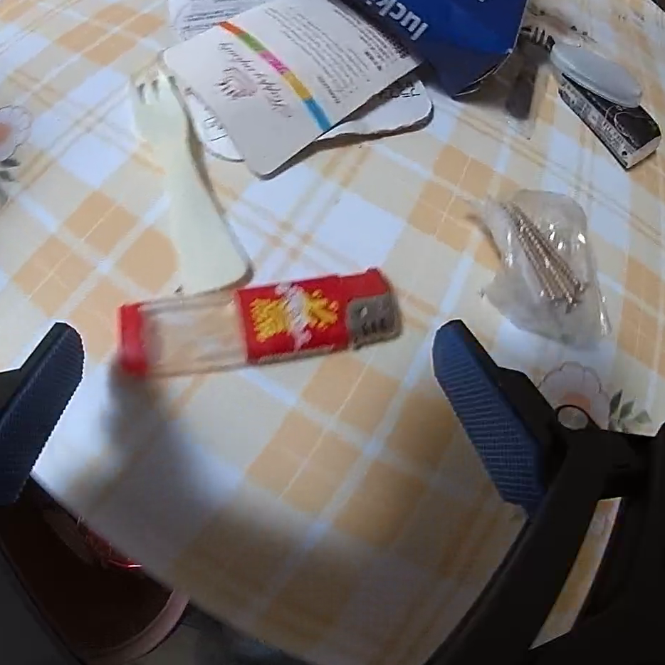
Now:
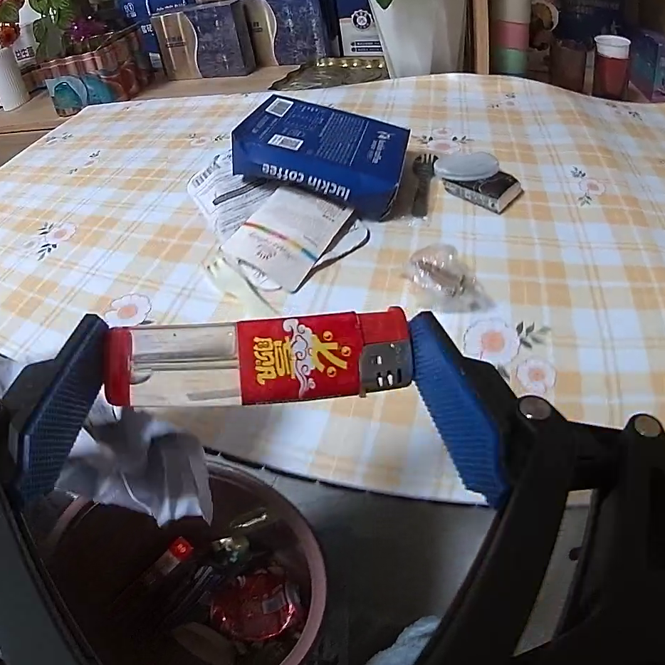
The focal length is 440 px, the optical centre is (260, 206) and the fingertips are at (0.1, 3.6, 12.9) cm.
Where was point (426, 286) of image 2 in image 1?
[511, 264]
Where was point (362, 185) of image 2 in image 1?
[451, 24]
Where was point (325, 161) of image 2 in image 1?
out of view
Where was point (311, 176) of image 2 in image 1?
out of view
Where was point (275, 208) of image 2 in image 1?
[286, 12]
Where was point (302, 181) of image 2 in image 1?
out of view
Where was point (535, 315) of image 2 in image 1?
[639, 385]
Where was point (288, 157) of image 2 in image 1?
out of view
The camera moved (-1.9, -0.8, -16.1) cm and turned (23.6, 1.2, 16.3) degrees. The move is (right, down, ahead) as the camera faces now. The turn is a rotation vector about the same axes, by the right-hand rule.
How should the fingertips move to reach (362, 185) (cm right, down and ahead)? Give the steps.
Match in image 1: (451, 24)
Lens distortion: too large to triangulate
Depth by eye ≈ 34.8 cm
Right of the camera = (x - centre x) * depth / focal length = (362 - 260) * 34.8 / 440 = 8.1 cm
Down from the camera = (y - centre y) * depth / focal length = (185 - 206) * 34.8 / 440 = -1.7 cm
From the fingertips = (right, down, depth) - fingertips = (8.1, -1.7, 34.8) - (0.1, 3.6, 12.9) = (8.0, -5.3, 21.9) cm
Between the fingers? no
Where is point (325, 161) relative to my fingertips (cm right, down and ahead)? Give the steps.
Match in image 1: out of view, so can't triangulate
Depth by eye ≈ 36.0 cm
Right of the camera = (x - centre x) * depth / focal length = (325 - 260) * 36.0 / 440 = 5.3 cm
Down from the camera = (y - centre y) * depth / focal length = (161 - 206) * 36.0 / 440 = -3.7 cm
From the fingertips = (right, down, depth) - fingertips = (5.3, -3.7, 36.0) - (0.1, 3.6, 12.9) = (5.2, -7.3, 23.1) cm
Between the fingers? no
